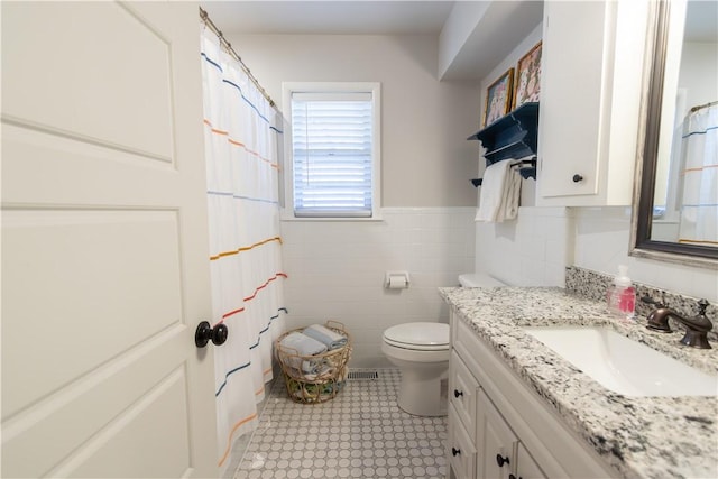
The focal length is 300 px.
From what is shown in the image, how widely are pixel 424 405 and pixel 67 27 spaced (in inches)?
80.7

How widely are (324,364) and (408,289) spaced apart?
823 millimetres

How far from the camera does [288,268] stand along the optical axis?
2.27 m

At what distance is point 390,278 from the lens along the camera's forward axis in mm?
2219

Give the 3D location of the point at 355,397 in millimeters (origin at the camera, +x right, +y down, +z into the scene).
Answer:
(-26, 1036, 1962)

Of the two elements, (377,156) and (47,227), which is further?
(377,156)

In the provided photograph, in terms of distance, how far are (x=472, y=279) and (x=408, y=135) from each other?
44.4 inches

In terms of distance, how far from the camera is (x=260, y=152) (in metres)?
1.78

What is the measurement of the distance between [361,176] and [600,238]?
1.53m

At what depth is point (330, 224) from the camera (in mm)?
2244

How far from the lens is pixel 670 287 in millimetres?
848

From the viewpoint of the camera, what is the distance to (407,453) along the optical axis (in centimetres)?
152

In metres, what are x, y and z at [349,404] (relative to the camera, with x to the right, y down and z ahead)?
(-0.06, 1.04, 1.89)

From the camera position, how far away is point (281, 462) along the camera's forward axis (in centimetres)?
146

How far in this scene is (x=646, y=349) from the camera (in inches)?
29.9

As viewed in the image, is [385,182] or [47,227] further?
[385,182]

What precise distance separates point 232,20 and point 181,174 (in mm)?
1842

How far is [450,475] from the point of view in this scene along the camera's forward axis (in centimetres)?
128

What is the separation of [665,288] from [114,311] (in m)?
1.36

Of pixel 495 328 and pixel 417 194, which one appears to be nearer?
pixel 495 328

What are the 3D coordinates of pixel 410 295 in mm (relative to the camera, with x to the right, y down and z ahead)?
(389, 427, 2281)

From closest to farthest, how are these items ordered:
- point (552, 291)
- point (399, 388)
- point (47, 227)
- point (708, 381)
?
point (47, 227)
point (708, 381)
point (552, 291)
point (399, 388)

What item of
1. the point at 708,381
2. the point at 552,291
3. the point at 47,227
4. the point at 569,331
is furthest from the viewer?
the point at 552,291
